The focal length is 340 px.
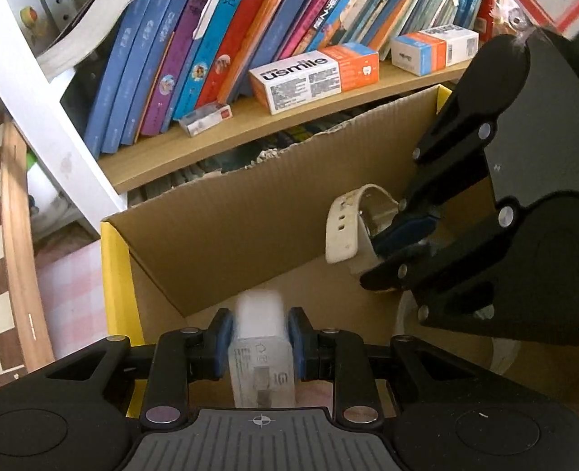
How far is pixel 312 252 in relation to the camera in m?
0.266

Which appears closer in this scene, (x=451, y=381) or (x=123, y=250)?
(x=451, y=381)

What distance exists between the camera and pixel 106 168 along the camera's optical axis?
34.6 centimetres

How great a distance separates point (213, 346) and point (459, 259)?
0.092 metres

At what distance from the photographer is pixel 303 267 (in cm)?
27.0

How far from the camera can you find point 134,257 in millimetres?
190

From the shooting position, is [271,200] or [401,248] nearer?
[401,248]

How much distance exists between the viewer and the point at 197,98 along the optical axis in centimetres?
36.1

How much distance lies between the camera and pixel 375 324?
0.231 meters

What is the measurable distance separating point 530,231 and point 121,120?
39.2 cm

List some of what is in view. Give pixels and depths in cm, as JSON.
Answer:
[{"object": "watch", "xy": [346, 230], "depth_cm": 18.5}, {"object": "white charger block", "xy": [260, 356], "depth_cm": 12.0}, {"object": "shelf", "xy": [262, 121], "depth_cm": 34.8}, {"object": "usmile box", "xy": [312, 76], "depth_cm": 34.0}, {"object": "open cardboard box", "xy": [226, 230], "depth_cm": 20.8}]

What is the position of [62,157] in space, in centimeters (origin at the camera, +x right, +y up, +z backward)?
(-20.9, 7.3, -25.5)

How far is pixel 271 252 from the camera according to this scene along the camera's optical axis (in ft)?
0.798

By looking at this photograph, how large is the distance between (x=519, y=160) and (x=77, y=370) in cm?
15.1

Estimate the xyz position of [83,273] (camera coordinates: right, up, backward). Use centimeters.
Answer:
(-21.4, -4.0, -30.4)

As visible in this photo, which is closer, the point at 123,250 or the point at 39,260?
the point at 123,250

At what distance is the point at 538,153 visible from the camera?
0.089m

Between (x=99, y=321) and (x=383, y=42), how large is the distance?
458mm
